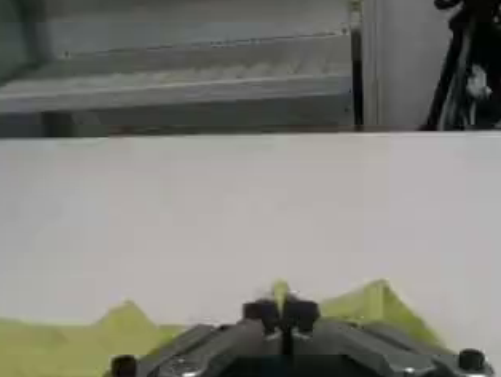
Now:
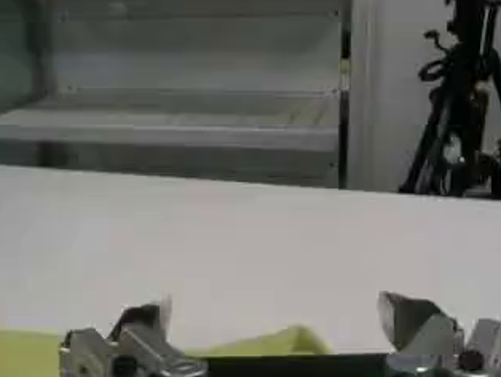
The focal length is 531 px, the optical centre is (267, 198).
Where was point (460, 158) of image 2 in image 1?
[485, 90]
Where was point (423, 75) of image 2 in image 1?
[440, 3]
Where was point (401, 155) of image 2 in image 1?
[420, 92]
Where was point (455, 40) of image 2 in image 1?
out of view
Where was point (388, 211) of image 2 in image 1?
[417, 153]
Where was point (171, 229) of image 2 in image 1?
[176, 194]
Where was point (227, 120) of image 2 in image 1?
[232, 71]
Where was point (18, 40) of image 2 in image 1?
[7, 7]
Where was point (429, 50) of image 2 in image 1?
out of view
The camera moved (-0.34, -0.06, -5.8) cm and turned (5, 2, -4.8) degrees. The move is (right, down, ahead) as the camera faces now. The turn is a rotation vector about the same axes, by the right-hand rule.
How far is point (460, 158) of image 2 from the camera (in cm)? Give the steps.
Match in image 1: (485, 90)
Lens distortion: small
Without the rotation = (485, 90) rotated by (-5, -2, 4.8) degrees = (467, 156)
Parallax in x = 467 - 460 = 7 px, too small to triangulate
Depth ≈ 105.7 cm
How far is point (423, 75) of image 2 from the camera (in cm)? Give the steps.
Match in image 1: (440, 3)
Lens distortion: small
Without the rotation = (440, 3) rotated by (-5, -2, 4.8) degrees = (429, 69)
Parallax in x = 429 - 423 = 6 px, too small to triangulate
Depth ≈ 127.1 cm
